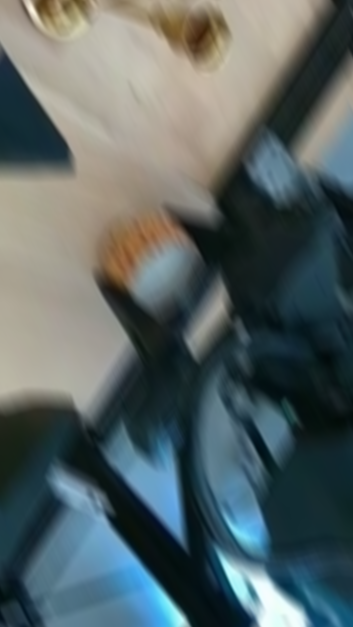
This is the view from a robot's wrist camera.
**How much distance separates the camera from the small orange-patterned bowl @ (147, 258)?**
34.3 centimetres

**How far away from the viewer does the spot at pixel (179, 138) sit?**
57.5 centimetres

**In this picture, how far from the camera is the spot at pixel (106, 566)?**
332.8 centimetres

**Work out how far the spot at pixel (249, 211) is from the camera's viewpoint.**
67.2 centimetres

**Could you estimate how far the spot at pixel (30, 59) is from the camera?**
41.1 centimetres

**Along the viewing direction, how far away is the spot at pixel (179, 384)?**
29.7 centimetres

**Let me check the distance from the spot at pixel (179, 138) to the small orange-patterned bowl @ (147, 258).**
27.6 centimetres

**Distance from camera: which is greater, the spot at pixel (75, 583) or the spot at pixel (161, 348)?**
the spot at pixel (75, 583)

